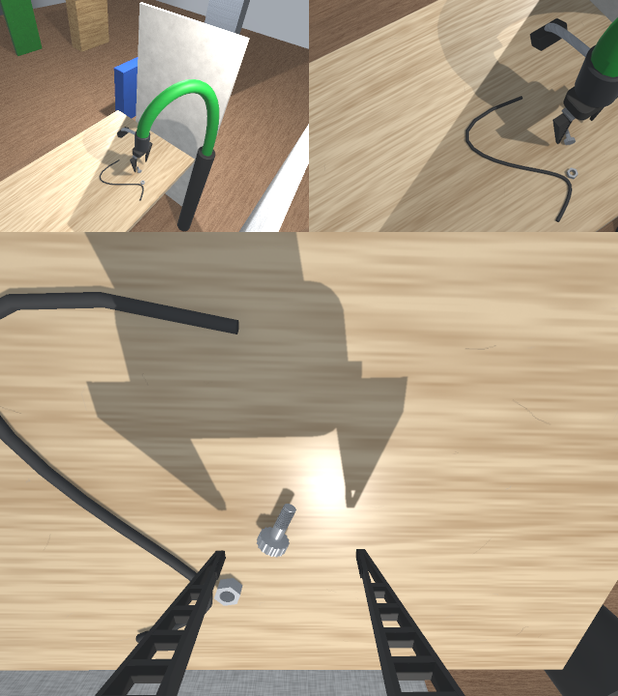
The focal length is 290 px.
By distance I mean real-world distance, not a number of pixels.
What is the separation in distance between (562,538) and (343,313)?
0.663 ft

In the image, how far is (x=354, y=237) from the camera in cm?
12.3

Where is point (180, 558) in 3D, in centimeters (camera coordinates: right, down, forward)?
(-8.6, 6.4, 19.3)

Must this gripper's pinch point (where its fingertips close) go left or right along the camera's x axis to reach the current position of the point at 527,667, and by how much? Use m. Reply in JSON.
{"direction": "right", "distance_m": 0.197}

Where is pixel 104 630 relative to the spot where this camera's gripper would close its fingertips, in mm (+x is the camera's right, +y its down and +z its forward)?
(-147, 77, 61)

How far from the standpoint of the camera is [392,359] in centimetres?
14.4

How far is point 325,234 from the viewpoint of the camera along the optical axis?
4.83 inches

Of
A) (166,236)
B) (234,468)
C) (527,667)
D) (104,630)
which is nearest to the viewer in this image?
(166,236)

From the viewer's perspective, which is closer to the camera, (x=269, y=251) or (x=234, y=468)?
(x=269, y=251)

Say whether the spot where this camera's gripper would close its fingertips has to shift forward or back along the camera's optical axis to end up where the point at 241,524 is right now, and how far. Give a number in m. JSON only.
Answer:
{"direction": "forward", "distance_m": 0.024}

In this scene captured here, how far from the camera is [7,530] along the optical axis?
0.596 feet

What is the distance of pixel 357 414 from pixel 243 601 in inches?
6.14

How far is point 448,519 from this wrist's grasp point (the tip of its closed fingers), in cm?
10.3

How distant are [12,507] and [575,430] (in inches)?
13.07

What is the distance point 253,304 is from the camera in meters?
0.13

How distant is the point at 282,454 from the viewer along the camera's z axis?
16.3 centimetres

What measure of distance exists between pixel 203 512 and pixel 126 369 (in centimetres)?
8.9

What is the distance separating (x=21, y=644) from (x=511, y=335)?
1.283 feet

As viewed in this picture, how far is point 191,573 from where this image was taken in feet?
0.63

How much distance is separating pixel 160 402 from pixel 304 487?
9.1 cm

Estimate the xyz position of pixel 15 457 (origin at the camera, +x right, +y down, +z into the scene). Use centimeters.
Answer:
(-16.4, -0.4, 16.2)

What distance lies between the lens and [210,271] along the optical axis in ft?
0.42

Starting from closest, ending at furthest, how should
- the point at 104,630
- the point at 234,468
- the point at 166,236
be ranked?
the point at 166,236
the point at 234,468
the point at 104,630

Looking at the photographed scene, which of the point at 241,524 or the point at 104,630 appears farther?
the point at 104,630

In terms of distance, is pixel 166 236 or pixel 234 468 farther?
pixel 234 468

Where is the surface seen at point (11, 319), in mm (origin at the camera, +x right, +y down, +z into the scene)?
(-138, -67, 134)

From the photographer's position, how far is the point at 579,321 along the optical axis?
13.8cm
